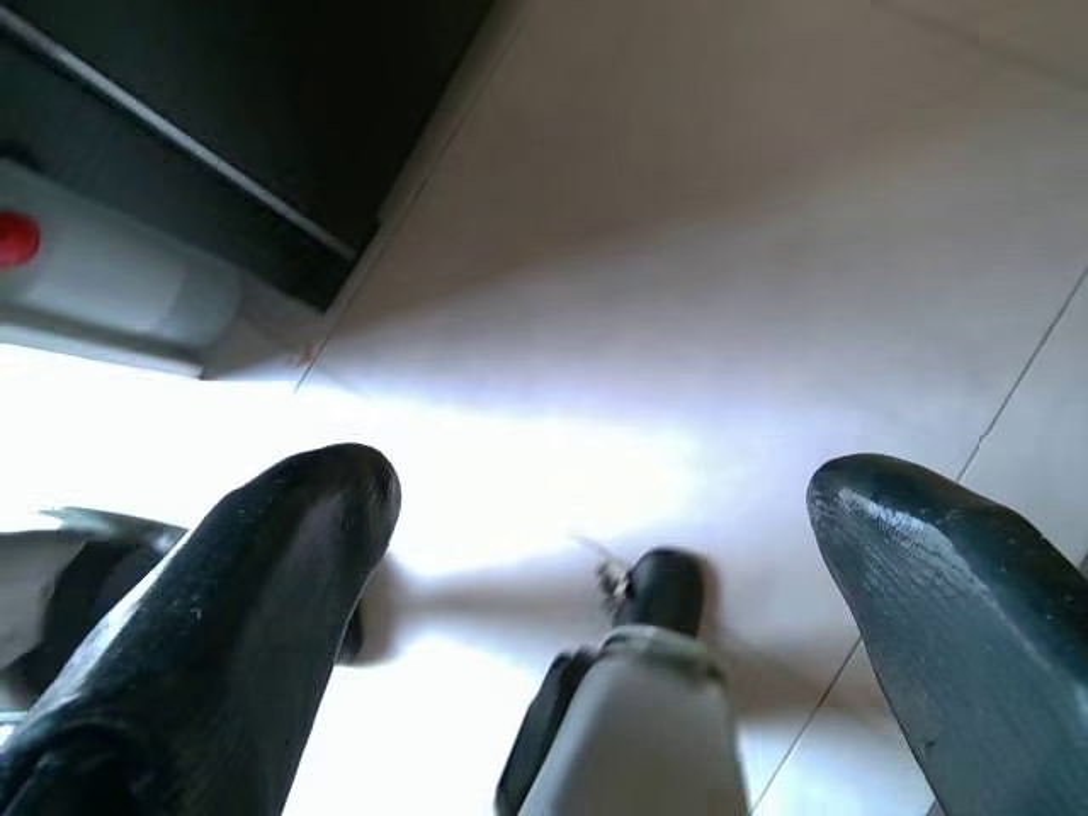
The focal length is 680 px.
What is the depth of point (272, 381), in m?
0.705
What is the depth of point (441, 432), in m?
0.659
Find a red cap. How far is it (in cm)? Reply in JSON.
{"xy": [21, 233], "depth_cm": 49.0}
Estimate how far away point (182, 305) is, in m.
0.642
